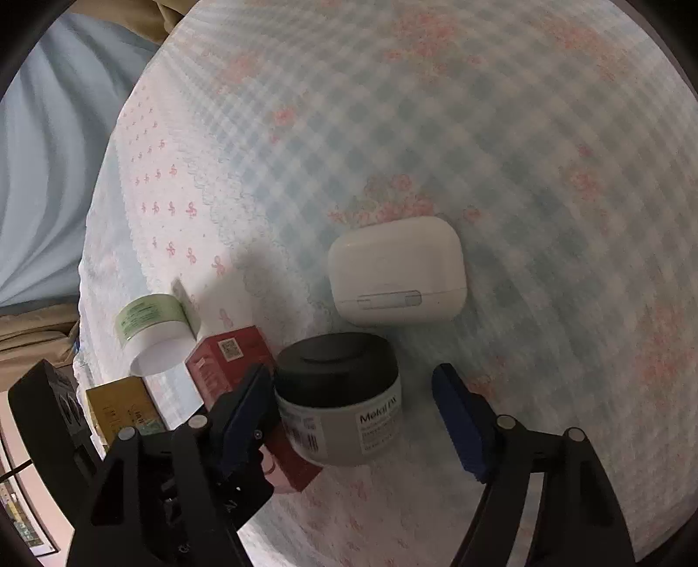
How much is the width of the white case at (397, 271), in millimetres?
56 millimetres.
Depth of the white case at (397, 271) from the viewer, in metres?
0.10 metres.
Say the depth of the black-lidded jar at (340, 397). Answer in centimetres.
9 centimetres.
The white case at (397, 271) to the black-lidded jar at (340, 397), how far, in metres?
0.05 metres.
